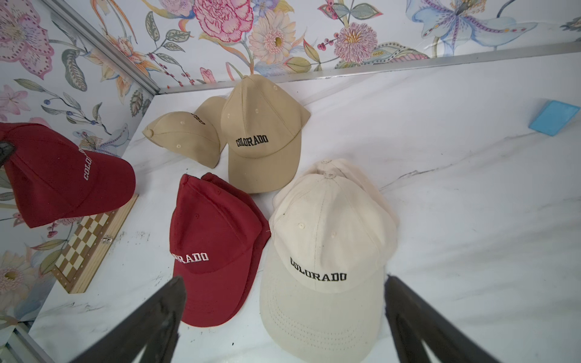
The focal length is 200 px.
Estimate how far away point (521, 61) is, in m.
0.346
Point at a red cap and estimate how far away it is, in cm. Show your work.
Location: (215, 228)
Edge pixels: (187, 323), (224, 190)
Size in pixels = √((224 - 187)² + (323 - 190)²) = 138 px
Physical size ≈ 21.2 cm
Depth = focal length × physical size / size in pixels = 200 × 21.2 / 138 = 30.7 cm
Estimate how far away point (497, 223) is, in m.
0.275
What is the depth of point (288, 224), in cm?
27.9
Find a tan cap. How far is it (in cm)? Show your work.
Location: (265, 117)
Edge pixels: (221, 126), (300, 145)
Size in pixels = √((300 - 221)² + (145 - 126)²) = 81 px
Physical size ≈ 17.1 cm
Depth = focal length × physical size / size in pixels = 200 × 17.1 / 81 = 42.2 cm
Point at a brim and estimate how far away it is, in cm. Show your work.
Location: (323, 327)
Edge pixels: (260, 296), (380, 323)
Size in pixels = √((380 - 260)² + (323 - 296)²) = 123 px
Physical size ≈ 16.8 cm
Depth = focal length × physical size / size in pixels = 200 × 16.8 / 123 = 27.3 cm
